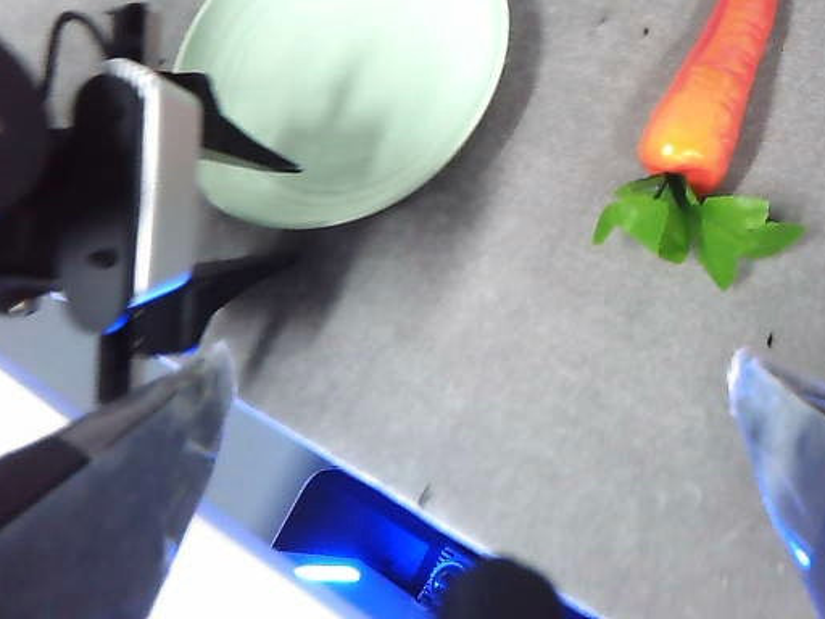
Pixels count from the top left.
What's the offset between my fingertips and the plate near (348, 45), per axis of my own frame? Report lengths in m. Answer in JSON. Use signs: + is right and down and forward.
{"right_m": -0.080, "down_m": -0.019, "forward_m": 0.317}
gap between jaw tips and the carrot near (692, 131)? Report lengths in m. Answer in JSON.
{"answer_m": 0.206}
